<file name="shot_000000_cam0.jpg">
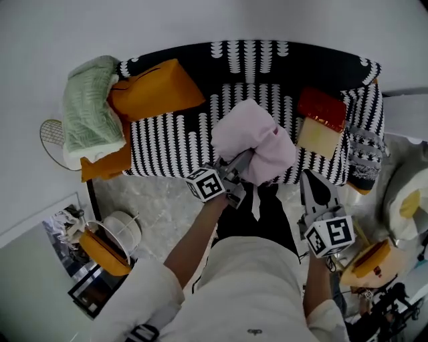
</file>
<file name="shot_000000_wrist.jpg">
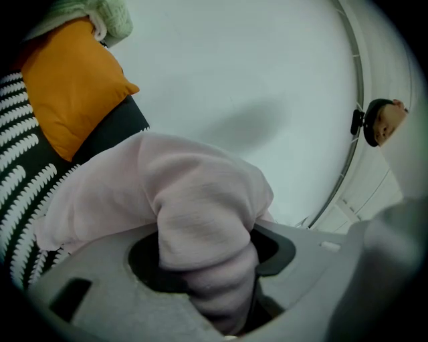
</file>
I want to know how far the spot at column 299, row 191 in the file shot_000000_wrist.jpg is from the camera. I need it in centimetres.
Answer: 93.4cm.
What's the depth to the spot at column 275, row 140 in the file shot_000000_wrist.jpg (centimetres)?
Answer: 53.9cm.
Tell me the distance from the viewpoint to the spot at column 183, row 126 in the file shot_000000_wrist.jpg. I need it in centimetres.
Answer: 41.1cm.
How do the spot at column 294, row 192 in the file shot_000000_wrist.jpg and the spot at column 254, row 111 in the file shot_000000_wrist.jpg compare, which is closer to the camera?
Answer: The spot at column 254, row 111 in the file shot_000000_wrist.jpg.
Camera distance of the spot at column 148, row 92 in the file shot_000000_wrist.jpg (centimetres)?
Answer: 30.3cm.
